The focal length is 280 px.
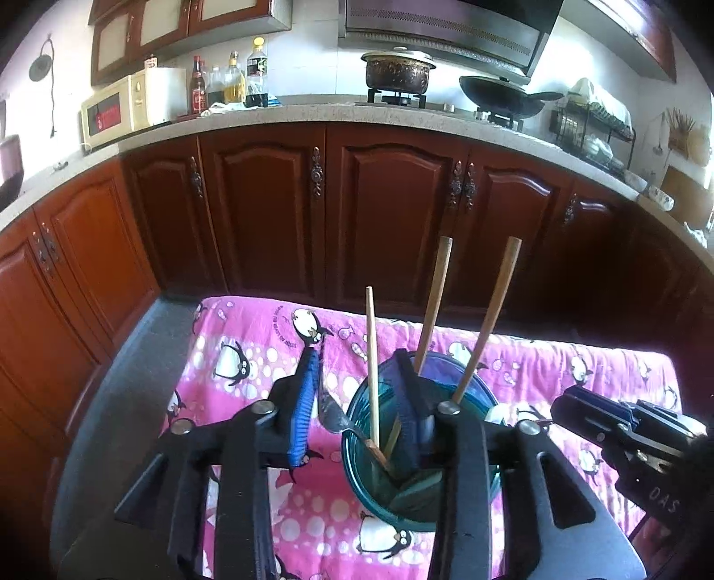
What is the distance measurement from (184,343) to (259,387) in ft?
2.839

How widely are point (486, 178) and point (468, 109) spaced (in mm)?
594

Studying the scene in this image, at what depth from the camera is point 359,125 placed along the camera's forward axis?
2.034ft

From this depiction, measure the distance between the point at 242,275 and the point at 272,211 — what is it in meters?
0.297

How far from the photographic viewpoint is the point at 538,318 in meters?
1.000

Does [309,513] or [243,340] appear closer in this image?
[309,513]

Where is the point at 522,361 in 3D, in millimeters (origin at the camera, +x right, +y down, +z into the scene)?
(211, 86, 288)

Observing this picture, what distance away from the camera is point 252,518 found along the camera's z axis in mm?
40

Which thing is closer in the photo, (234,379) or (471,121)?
(234,379)

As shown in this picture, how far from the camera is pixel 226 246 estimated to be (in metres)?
0.882

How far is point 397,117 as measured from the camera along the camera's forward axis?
0.587m

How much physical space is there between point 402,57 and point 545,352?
2.790ft

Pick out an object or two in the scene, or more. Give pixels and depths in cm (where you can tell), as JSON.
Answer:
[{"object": "metal fork", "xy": [333, 417]}, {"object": "pink penguin cloth", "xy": [250, 339], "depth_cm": 30.6}, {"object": "blue glass cup", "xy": [357, 464]}]

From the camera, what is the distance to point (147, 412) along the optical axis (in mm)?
677

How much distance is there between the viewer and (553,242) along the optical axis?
30.32 inches

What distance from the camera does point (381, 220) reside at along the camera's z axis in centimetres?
79.8

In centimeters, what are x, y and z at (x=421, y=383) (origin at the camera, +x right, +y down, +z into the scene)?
(2.4, 3.2, 9.0)

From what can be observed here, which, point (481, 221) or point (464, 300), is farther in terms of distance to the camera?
point (464, 300)
